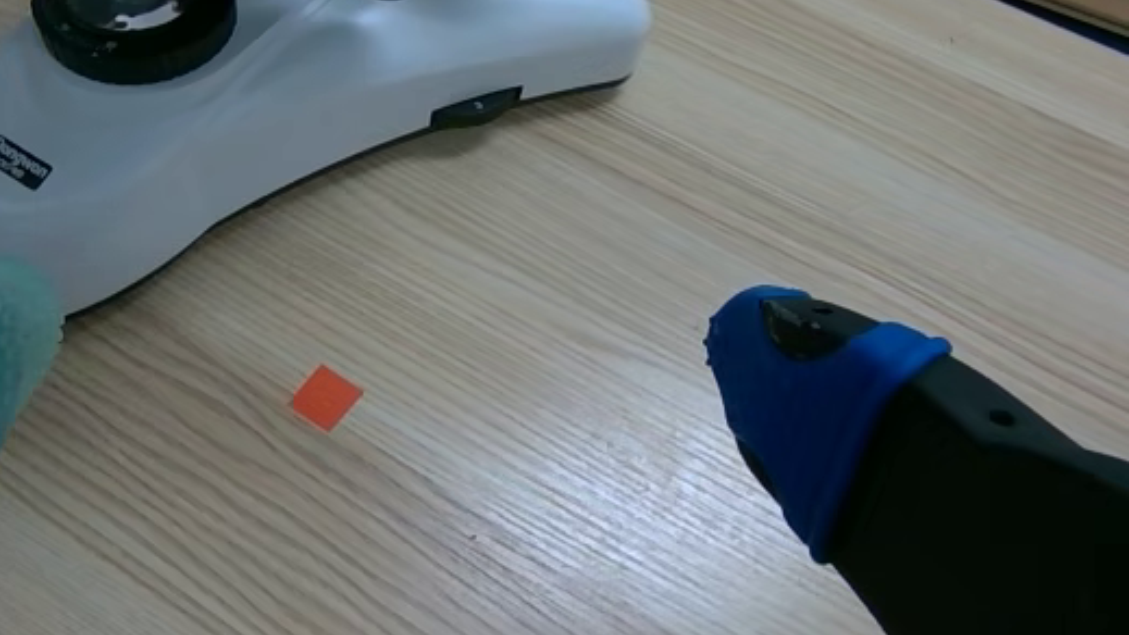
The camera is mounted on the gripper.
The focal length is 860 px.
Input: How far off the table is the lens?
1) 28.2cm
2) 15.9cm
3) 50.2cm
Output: 1
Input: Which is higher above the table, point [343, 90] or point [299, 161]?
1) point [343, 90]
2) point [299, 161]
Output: 1
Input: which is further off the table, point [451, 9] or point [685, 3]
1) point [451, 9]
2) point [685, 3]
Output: 1
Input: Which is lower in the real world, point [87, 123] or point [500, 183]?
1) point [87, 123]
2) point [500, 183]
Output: 2
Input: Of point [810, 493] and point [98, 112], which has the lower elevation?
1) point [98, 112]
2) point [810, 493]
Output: 1
